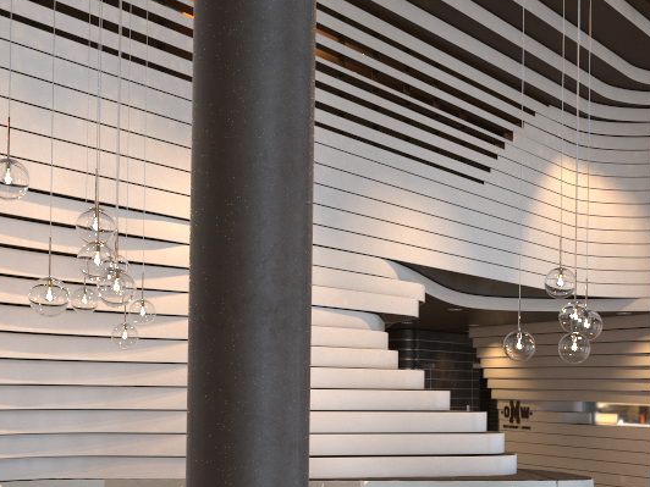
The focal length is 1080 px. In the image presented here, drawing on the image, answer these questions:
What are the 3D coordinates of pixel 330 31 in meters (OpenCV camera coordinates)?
(0.04, -1.91, 10.09)

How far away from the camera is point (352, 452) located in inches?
339

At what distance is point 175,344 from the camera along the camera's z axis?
813 centimetres

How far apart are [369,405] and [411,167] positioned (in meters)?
2.95

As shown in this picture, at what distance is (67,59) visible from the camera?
728cm

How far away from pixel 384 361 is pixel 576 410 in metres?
8.67

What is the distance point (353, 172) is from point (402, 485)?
10.1ft

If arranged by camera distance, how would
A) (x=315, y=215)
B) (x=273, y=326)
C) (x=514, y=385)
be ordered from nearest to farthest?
(x=273, y=326) < (x=315, y=215) < (x=514, y=385)

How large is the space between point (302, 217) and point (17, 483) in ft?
17.5

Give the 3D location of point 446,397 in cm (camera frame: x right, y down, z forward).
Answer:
(107, 135, 940)

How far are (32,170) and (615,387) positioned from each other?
11.3 meters

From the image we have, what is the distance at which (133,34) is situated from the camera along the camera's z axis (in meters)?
7.93

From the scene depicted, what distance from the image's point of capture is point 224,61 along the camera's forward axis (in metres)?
3.22

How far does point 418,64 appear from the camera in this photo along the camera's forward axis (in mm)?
11271

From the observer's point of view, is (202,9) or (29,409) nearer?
(202,9)

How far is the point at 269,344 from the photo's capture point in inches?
122

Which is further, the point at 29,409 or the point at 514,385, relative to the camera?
the point at 514,385

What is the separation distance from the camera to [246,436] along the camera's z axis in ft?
10.0

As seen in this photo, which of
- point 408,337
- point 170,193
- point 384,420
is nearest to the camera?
point 170,193

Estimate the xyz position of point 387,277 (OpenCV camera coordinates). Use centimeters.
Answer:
(61, 34, 1054)

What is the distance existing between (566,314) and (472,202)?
20.9 feet

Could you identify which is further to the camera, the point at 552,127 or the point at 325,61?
the point at 552,127

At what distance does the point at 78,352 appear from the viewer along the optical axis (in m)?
7.72
